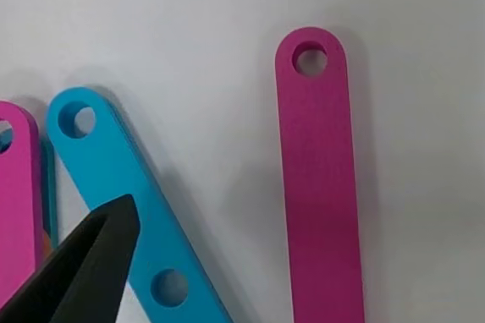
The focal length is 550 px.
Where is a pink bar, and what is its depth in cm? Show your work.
Pixel: (313, 97)
Edges: (291, 279), (362, 274)
Size in pixels = √((362 − 291)² + (279 − 274)²) = 71 px
Actual size ≈ 1.8 cm
Distance = focal length × actual size ÷ size in pixels = 550 × 1.8 ÷ 71 = 13.9 cm
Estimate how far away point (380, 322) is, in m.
0.144
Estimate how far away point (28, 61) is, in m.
0.153
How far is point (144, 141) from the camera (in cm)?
15.0
